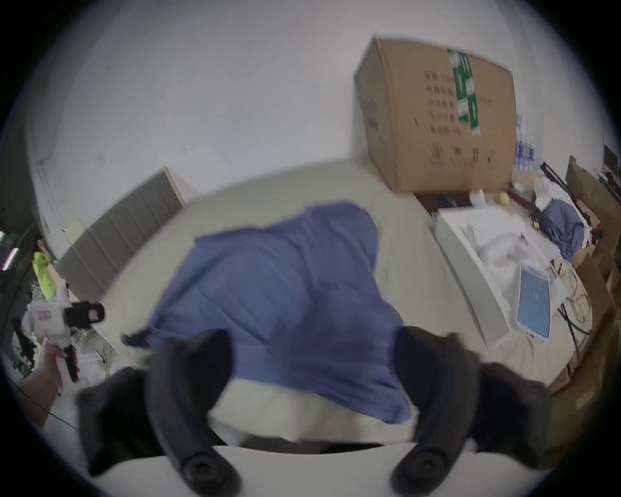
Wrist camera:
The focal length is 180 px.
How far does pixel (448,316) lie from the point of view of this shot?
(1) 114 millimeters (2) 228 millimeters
(2)
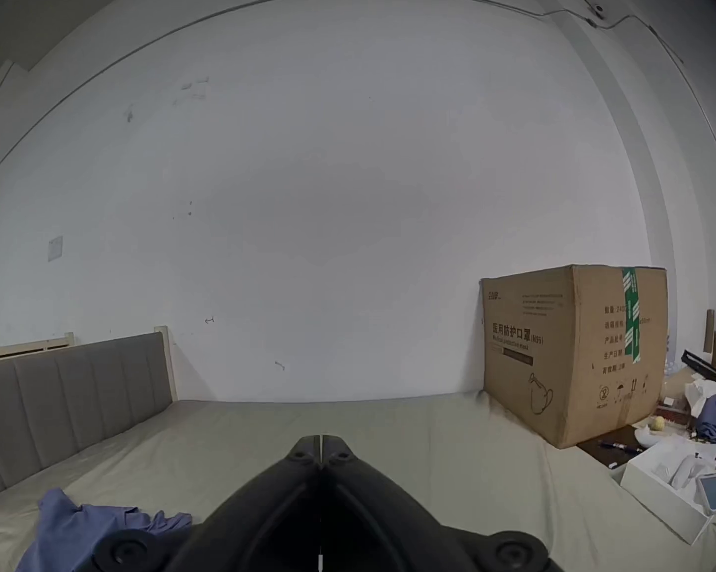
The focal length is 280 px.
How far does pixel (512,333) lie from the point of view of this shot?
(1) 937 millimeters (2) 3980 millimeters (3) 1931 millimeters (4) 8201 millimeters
(1)
